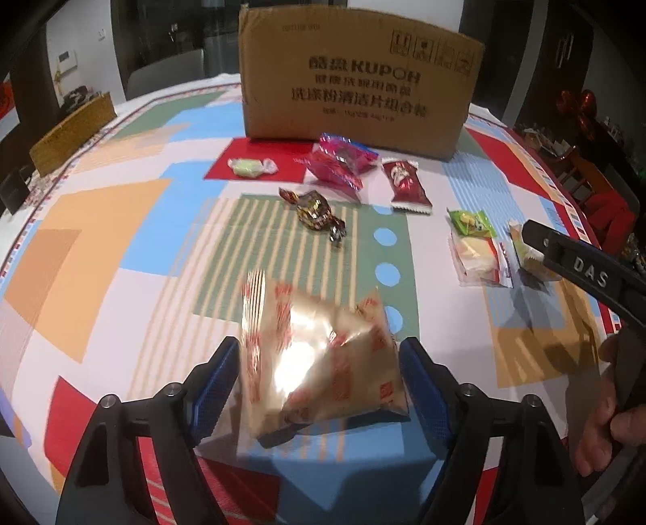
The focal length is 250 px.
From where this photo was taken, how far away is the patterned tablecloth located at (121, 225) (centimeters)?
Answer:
16.8 centimeters.
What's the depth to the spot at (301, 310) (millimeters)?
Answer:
98 millimeters.
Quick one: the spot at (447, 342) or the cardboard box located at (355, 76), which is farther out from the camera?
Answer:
The cardboard box located at (355, 76).
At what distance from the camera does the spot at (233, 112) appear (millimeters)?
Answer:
303 millimeters.
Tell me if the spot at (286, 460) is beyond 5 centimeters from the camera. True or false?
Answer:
True.
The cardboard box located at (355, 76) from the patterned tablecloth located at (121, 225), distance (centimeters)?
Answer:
25.0 centimeters.
